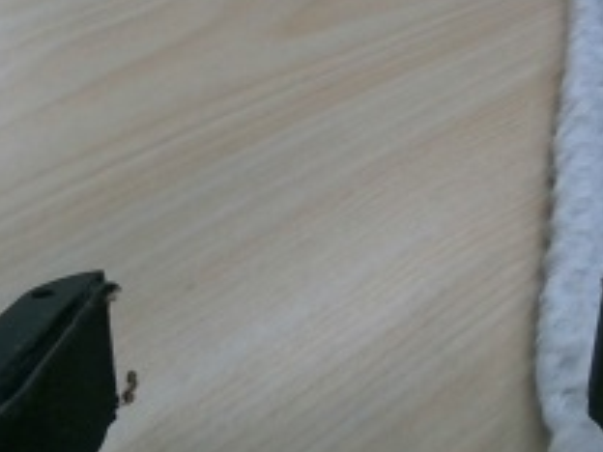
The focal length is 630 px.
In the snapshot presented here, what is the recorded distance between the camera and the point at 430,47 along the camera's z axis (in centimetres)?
19.4

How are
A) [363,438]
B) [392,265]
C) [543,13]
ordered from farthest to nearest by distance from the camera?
[543,13], [392,265], [363,438]

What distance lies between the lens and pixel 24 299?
8.4cm

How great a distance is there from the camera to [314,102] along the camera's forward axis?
17.6 centimetres

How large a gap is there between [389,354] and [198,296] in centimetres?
4.4

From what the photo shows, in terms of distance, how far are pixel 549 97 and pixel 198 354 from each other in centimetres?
12.8

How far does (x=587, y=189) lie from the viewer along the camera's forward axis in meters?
0.164

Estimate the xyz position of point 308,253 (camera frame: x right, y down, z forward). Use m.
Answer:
(0.002, 0.007, 0.149)

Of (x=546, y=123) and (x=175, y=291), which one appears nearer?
(x=175, y=291)

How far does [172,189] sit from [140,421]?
0.188 feet

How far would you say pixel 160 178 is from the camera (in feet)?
0.512

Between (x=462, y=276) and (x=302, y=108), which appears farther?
(x=302, y=108)

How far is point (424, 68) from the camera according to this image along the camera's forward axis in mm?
189

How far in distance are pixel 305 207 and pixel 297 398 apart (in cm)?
4.9

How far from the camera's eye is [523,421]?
13.1 cm

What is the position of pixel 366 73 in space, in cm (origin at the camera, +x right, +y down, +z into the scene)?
(1.9, -4.4, 18.4)

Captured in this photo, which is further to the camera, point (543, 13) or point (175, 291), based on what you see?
point (543, 13)

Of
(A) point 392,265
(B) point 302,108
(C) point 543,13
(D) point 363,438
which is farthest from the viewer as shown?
(C) point 543,13

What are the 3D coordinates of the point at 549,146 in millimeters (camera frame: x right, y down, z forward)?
(70, -22, 177)

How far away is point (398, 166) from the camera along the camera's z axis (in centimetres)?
16.6

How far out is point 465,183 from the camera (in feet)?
0.542

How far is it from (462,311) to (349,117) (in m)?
0.063

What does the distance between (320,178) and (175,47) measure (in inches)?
2.35
